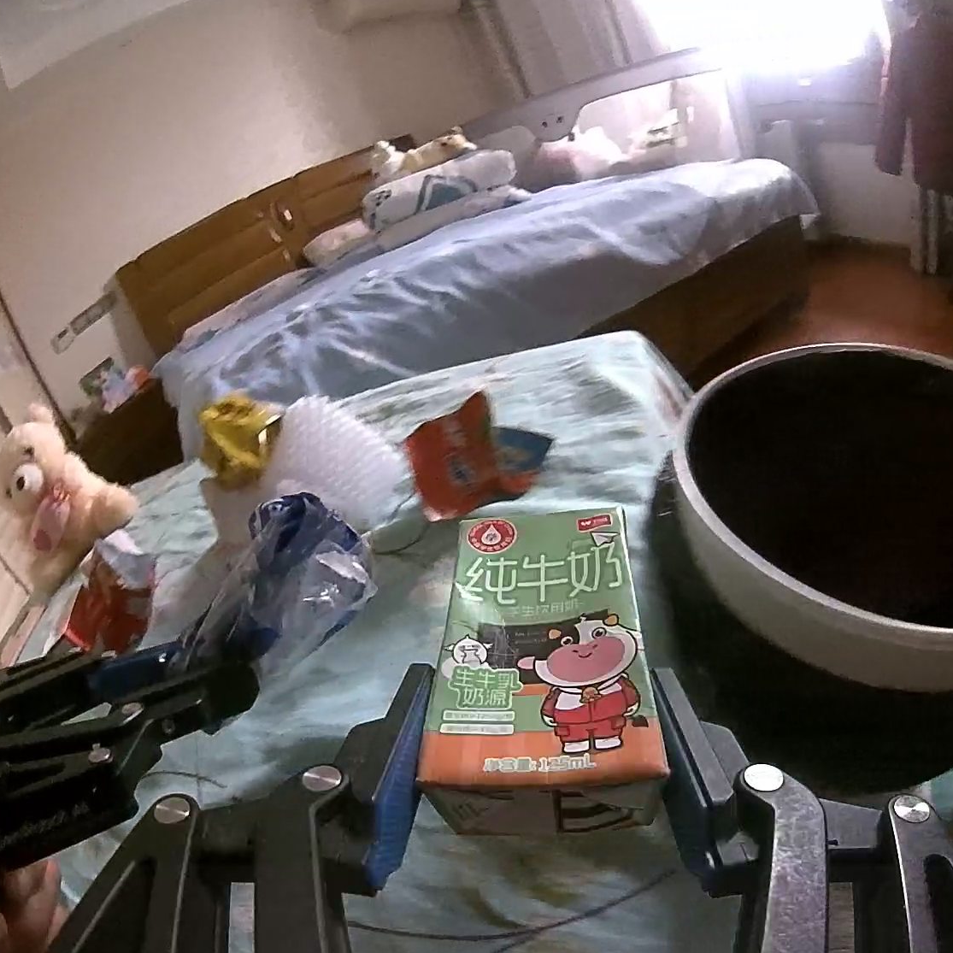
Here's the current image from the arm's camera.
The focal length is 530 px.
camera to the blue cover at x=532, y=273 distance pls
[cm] Approximately 77.8 cm.
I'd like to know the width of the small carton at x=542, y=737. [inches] Approximately 1.8 in.
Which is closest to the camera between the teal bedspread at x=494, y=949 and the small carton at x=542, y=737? The small carton.
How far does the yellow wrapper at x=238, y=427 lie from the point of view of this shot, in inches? Approximately 10.5 in.
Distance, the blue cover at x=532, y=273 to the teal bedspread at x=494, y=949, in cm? Approximately 86.1 cm.
